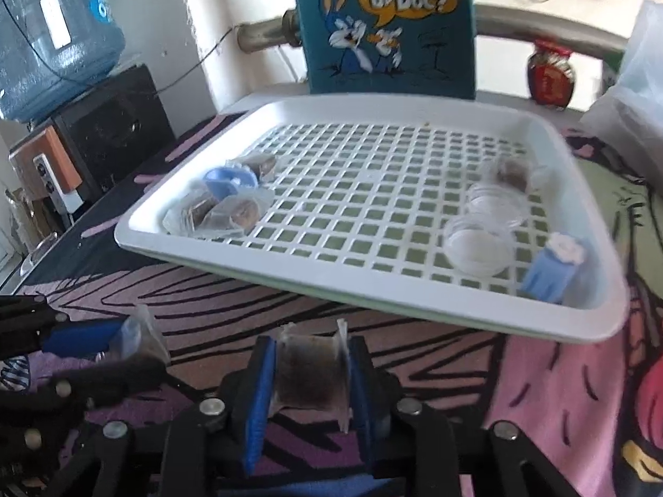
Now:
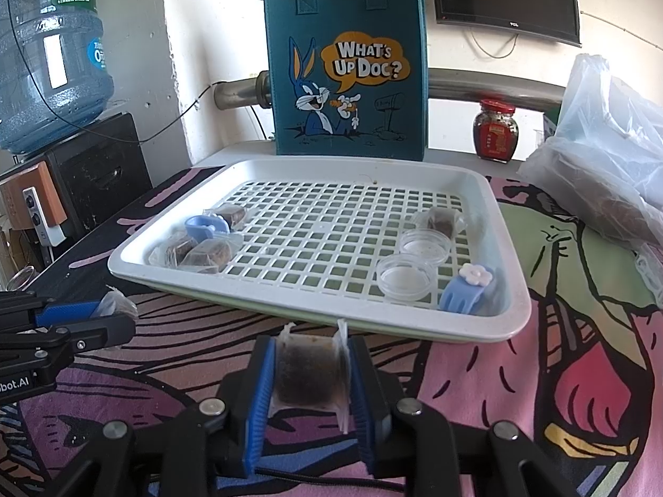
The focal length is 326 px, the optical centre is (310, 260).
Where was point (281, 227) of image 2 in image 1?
[320, 176]
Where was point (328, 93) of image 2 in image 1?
[364, 27]
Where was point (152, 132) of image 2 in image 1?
[170, 81]
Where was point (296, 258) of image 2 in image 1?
[340, 216]
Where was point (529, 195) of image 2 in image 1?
[594, 149]
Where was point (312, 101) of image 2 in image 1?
[347, 36]
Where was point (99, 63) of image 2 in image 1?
[105, 17]
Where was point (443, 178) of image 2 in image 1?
[504, 121]
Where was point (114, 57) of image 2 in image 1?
[121, 9]
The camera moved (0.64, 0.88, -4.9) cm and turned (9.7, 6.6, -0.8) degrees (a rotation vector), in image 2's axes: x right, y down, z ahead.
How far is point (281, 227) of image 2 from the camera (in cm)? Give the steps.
Match in image 1: (320, 176)
Lens distortion: small
Without the rotation = (320, 176) rotated by (-9.7, -6.6, 0.8) degrees = (283, 233)
Disparity in y = 233 − 227 = 6 px, too small to triangulate
Depth ≈ 30.3 cm
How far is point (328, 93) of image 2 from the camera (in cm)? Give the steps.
Match in image 1: (364, 27)
Lens distortion: too large to triangulate
Depth ≈ 48.0 cm
